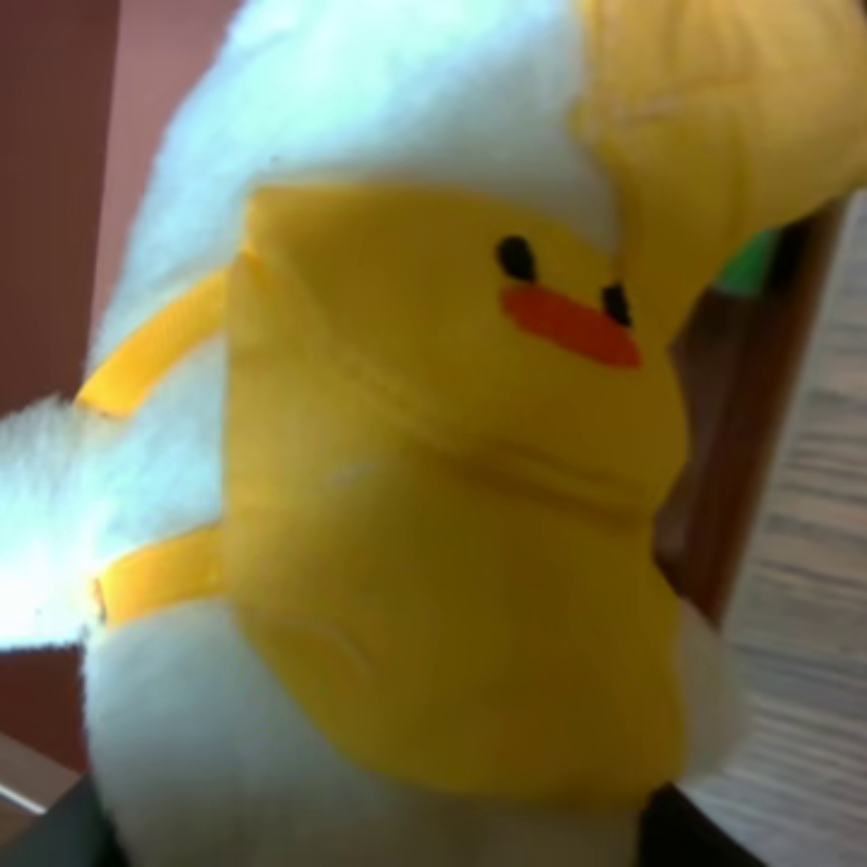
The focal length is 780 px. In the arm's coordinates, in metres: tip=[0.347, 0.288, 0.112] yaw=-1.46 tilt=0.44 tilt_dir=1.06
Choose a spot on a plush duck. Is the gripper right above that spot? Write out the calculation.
Plush duck: at (323, 509)
Going straight down, the gripper lands at: (532, 490)
Offset right in the picture ≈ 0.006 m, ignoring height (the point only appears left of the landing spot because of the viewpoint)
Offset up in the picture ≈ 0.034 m, ignoring height (the point only appears below the landing spot because of the viewpoint)
Picture right, in the arm's axes = (cos(yaw), sin(yaw)) = (cos(-1.46), sin(-1.46)) = (0.111, -0.994)
Picture up, in the arm's axes = (-sin(yaw), cos(yaw)) = (0.994, 0.111)
Move = offset right × picture right + offset up × picture up = 0.006 × (0.111, -0.994) + 0.034 × (0.994, 0.111) = (0.034, -0.002) m
Target = tip + move = (0.347, 0.288) + (0.034, -0.002) = (0.381, 0.286) m
Distance to move = √(0.034² + (-0.002)²) = 0.034 m
Lined up (within 0.02 m)? 0.034 ≥ 0.02, so no
